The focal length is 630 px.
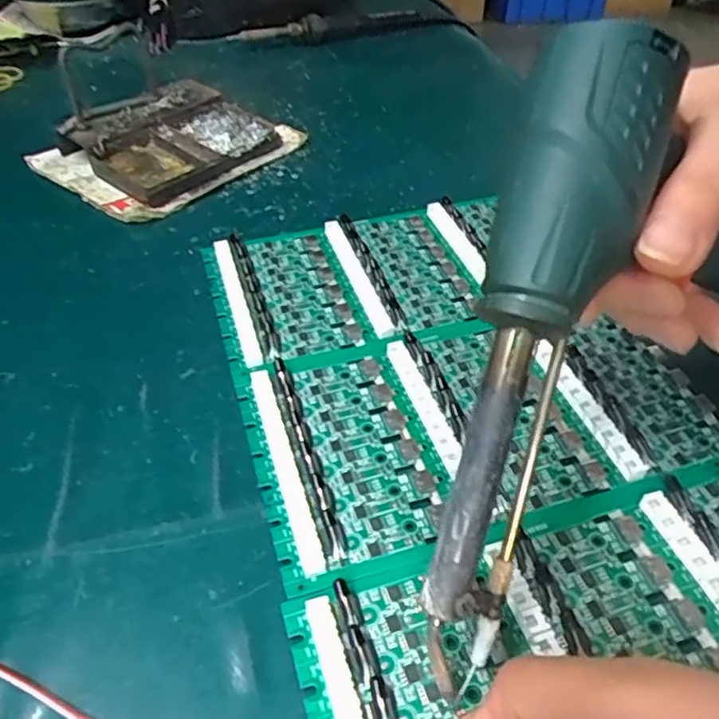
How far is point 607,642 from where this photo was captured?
0.200 metres

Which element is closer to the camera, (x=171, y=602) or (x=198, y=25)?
(x=171, y=602)

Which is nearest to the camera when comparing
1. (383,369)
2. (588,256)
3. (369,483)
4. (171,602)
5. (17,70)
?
(588,256)

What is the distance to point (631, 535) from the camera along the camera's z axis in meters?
0.226

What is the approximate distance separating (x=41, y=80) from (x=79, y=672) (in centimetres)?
52.2

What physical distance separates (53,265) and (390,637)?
0.889 feet

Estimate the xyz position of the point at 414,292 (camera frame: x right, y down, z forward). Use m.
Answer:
(0.029, -0.035, 0.327)

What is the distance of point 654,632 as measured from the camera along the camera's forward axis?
0.201 metres

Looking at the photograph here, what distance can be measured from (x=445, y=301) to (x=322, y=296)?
6.3 centimetres

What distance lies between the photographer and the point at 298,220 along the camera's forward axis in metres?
0.381

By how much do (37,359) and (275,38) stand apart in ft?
1.338

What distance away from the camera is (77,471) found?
0.823ft

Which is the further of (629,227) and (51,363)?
(51,363)

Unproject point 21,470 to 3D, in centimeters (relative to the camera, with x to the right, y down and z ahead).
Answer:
(-13.4, 4.4, 25.2)

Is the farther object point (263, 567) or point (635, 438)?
point (635, 438)

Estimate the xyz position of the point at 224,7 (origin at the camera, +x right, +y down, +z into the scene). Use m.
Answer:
(-0.125, -0.326, 0.588)

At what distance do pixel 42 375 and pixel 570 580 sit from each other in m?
0.238

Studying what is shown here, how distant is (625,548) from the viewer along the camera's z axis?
0.731ft

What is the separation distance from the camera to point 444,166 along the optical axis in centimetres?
42.5

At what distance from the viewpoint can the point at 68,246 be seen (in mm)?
364

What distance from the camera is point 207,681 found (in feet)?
0.643

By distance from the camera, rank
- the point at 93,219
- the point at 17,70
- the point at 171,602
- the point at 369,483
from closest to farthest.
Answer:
the point at 171,602
the point at 369,483
the point at 93,219
the point at 17,70

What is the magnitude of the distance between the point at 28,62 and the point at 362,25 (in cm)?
29.9
